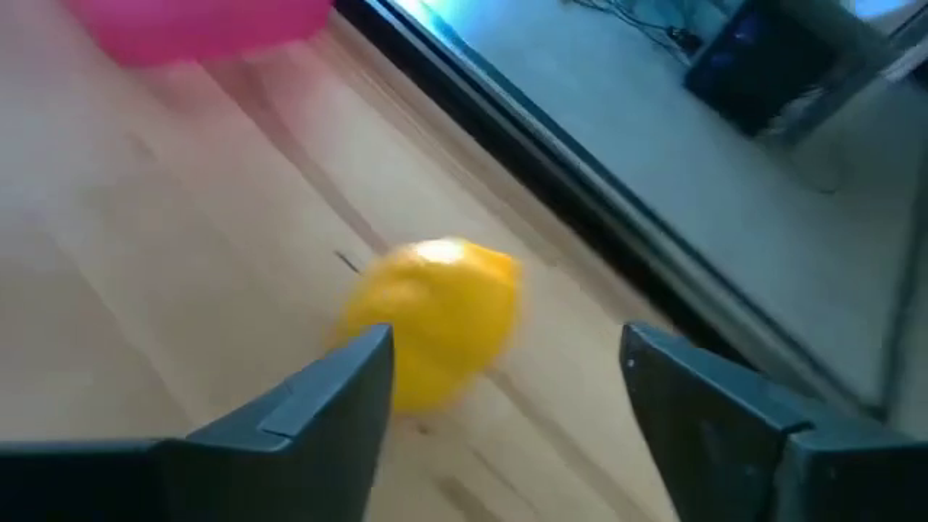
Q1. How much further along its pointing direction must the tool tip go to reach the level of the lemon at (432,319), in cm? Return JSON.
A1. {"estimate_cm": 3}

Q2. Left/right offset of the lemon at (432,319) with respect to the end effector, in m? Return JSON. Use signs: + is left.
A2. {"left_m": 0.02}

